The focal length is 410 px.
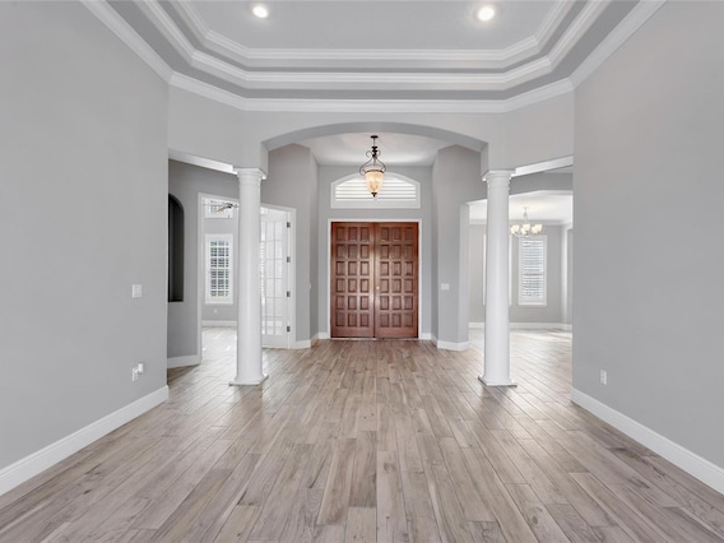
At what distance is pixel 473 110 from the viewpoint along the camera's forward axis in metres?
4.62

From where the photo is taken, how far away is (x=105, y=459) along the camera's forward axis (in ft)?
9.15

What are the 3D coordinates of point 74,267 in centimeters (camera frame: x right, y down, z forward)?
(-201, -3, 292)

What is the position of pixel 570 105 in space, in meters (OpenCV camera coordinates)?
(2.12, -1.69, 4.07)

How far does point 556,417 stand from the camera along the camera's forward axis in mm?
3583

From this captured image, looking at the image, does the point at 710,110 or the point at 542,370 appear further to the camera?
the point at 542,370

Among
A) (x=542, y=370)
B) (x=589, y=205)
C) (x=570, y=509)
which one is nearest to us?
(x=570, y=509)

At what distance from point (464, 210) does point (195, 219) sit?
438 cm

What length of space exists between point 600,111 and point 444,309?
13.9ft

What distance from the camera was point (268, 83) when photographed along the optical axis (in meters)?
4.34

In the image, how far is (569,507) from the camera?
84.4 inches

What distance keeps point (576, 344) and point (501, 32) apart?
3055 millimetres

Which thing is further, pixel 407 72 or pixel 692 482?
pixel 407 72

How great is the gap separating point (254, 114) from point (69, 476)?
3.78 m

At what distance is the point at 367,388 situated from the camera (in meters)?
4.54

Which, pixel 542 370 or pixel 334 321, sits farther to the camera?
pixel 334 321

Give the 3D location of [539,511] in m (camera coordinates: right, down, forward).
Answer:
(0.93, 1.26, 2.11)

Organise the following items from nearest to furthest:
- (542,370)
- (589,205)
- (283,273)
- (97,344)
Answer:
(97,344)
(589,205)
(542,370)
(283,273)

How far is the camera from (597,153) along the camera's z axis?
11.9ft

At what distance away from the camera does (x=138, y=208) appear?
369 cm

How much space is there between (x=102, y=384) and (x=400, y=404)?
8.26 feet

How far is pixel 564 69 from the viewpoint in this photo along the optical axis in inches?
153

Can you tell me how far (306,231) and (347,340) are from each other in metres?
2.26
